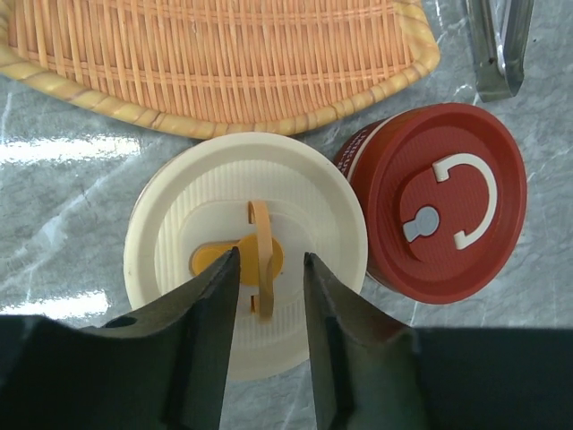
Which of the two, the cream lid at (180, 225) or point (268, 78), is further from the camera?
point (268, 78)
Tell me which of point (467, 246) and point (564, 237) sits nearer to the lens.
point (467, 246)
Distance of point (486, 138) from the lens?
0.207 metres
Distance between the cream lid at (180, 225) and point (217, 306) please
0.069 metres
